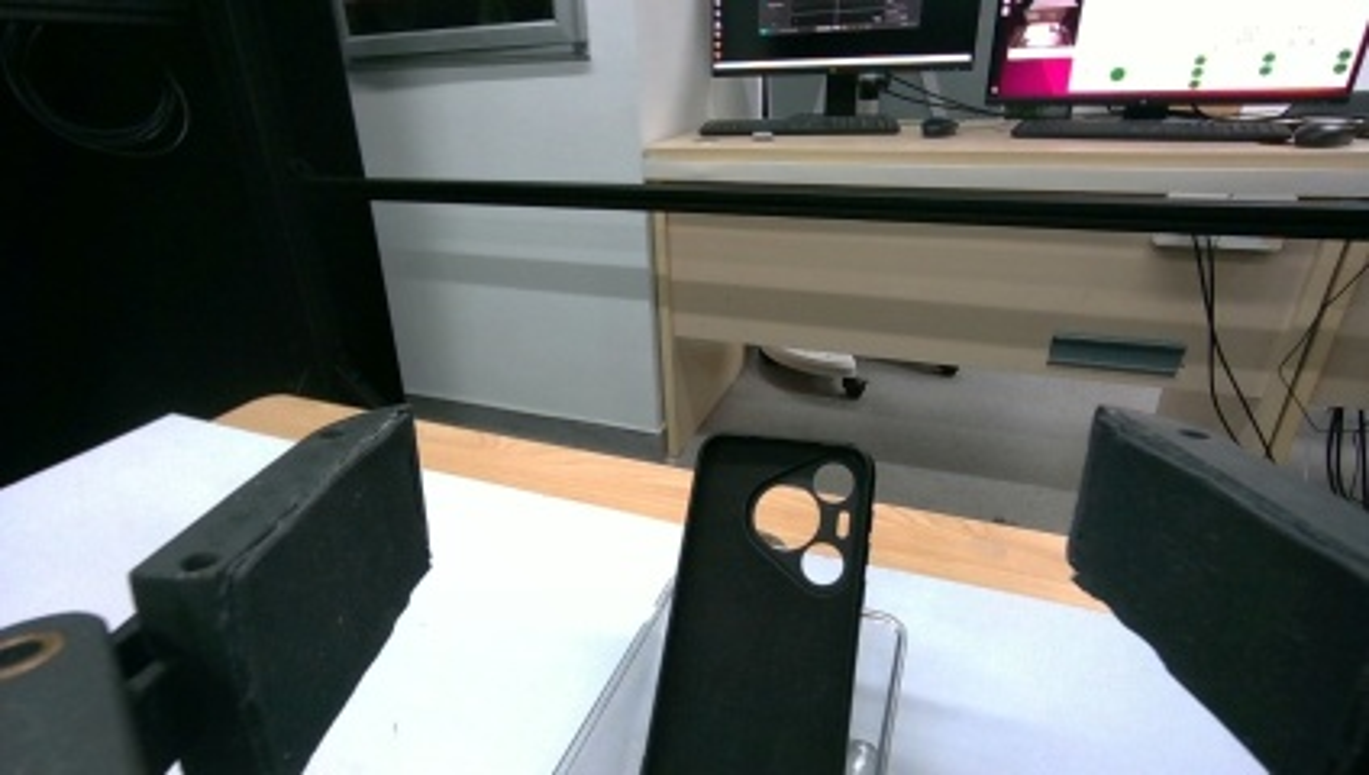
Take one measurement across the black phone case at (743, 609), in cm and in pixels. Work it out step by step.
Actual size ≈ 7.6 cm
Edge pixels: (674, 602), (857, 621)
Apparent size = √((857 − 674)² + (621 − 602)²) = 184 px
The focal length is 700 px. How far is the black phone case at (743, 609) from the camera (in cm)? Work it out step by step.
Depth = focal length × actual size ÷ apparent size = 700 × 7.6 ÷ 184 = 28.9 cm
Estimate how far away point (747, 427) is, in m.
1.897
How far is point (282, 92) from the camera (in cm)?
139.9
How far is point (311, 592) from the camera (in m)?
0.069
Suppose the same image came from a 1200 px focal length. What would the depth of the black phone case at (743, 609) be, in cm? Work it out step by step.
Depth = focal length × actual size ÷ apparent size = 1200 × 7.6 ÷ 184 = 49.6 cm
